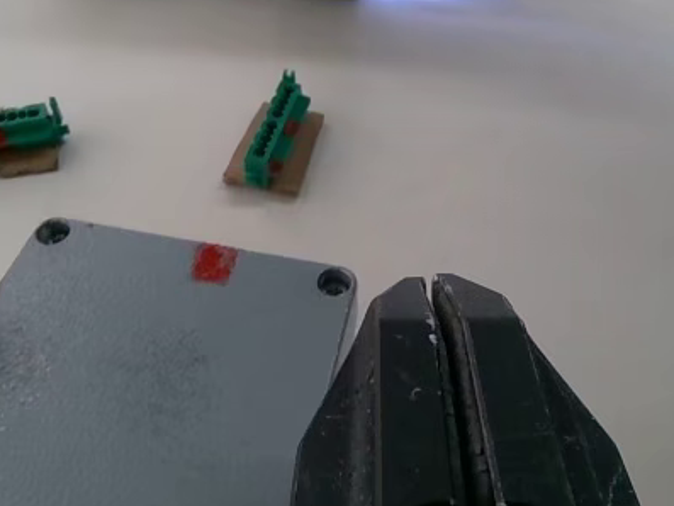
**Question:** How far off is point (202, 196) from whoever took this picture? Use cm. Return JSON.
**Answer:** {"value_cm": 21.3}

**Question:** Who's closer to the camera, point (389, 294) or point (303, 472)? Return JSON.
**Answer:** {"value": "point (303, 472)"}

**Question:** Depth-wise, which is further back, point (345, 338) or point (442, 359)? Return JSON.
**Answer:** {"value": "point (345, 338)"}

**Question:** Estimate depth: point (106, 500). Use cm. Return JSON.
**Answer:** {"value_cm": 10.4}

